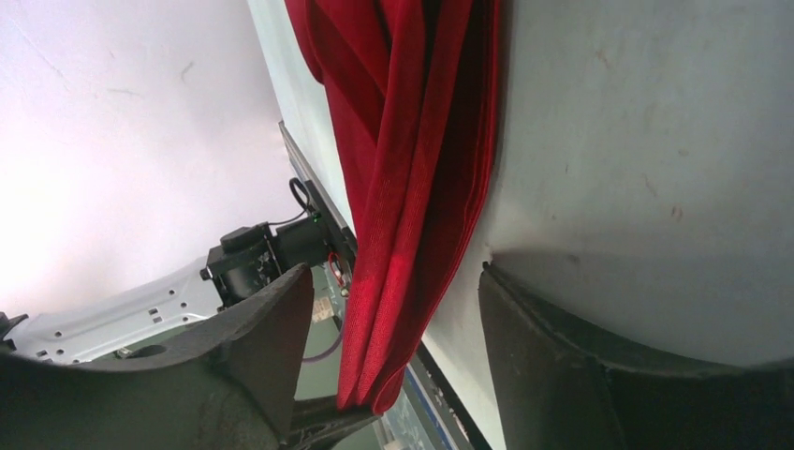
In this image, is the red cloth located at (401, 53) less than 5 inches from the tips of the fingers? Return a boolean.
True
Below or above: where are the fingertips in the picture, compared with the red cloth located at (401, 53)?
Below
